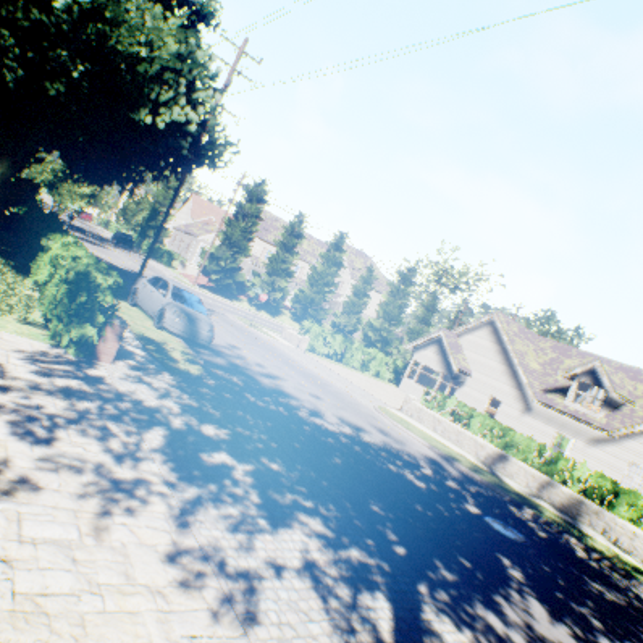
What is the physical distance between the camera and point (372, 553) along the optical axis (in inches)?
303

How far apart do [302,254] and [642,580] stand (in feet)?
212

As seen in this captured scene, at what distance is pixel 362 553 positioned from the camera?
24.7 feet

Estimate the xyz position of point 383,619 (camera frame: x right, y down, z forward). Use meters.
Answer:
(0.71, 3.41, 5.99)

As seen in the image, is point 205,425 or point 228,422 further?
point 228,422

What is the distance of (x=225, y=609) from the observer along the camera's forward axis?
198 inches

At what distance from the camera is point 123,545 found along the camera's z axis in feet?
17.4

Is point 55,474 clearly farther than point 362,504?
No

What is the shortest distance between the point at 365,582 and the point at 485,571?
355 centimetres

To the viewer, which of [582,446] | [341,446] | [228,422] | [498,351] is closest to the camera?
[228,422]

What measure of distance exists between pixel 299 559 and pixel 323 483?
335 centimetres

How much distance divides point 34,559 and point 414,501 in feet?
27.8

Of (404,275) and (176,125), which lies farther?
(404,275)

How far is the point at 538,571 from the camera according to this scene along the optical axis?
10569mm

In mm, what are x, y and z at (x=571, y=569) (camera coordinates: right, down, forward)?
(5642, 5596, 11770)

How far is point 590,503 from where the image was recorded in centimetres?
1772

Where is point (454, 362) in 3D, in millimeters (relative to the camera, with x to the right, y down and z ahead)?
(8872, 2722, 34404)

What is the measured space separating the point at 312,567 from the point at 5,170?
17.4 meters

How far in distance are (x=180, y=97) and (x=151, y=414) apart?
1072cm

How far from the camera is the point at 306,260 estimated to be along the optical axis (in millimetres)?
74540

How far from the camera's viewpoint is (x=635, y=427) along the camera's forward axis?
2616 centimetres

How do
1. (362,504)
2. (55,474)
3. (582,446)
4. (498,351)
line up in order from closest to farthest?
(55,474), (362,504), (582,446), (498,351)

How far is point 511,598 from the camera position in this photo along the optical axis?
845 centimetres
